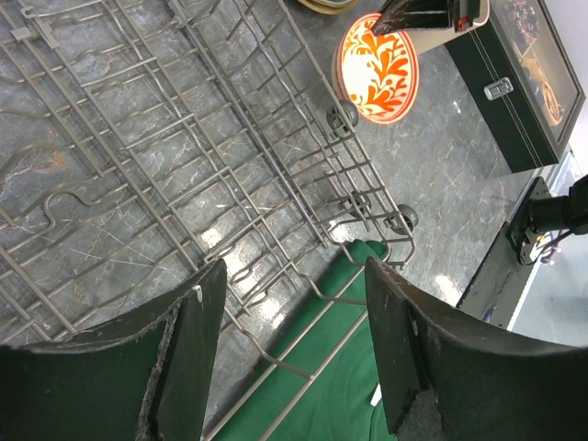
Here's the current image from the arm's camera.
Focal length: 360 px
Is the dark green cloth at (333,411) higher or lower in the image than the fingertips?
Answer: Lower
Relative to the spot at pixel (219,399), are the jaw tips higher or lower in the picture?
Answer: Higher
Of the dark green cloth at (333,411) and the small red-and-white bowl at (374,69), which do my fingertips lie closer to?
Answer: The dark green cloth
